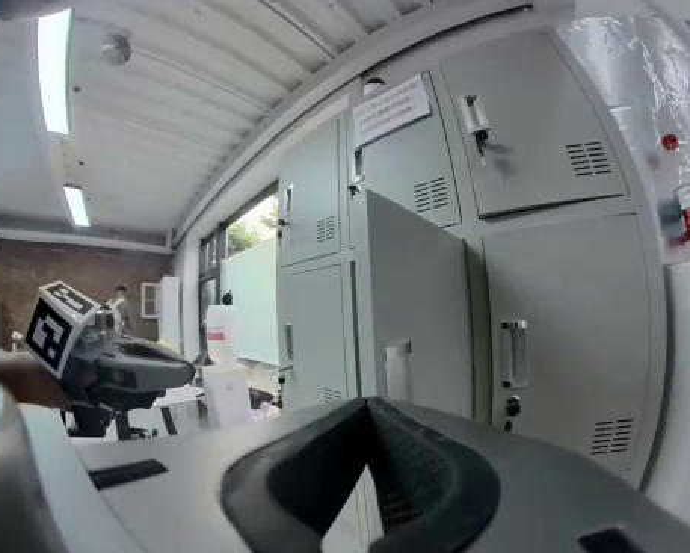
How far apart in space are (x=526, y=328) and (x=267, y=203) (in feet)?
8.371

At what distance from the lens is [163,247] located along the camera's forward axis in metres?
3.968

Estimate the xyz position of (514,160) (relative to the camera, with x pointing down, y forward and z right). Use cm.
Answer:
(-20.5, 31.0, 28.6)

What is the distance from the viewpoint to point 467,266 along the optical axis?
0.361 metres

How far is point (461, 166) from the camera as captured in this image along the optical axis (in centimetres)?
37.8

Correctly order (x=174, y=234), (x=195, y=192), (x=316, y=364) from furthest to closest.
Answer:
1. (x=174, y=234)
2. (x=195, y=192)
3. (x=316, y=364)

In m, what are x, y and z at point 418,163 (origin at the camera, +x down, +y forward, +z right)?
(-0.239, 0.439, 0.152)

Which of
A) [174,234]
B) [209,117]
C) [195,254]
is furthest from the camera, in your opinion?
[174,234]

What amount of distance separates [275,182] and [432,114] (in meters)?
2.162

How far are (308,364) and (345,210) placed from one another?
1.400 ft

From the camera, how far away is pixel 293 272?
2.245ft

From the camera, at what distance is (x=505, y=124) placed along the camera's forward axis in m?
0.318

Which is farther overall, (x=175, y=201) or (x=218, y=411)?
(x=175, y=201)

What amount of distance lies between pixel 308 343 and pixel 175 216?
13.945 feet

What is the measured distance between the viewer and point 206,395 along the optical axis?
168.0cm

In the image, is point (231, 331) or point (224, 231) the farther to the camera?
point (224, 231)

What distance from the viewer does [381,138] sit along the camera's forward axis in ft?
1.677

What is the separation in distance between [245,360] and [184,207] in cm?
260.0

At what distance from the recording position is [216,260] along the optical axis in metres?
3.149

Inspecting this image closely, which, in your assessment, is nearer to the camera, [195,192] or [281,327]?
[281,327]

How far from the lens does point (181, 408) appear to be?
7.935 ft

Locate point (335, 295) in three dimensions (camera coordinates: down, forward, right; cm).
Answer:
(4.7, 56.1, -2.3)

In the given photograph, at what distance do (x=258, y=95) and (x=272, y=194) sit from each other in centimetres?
97.3
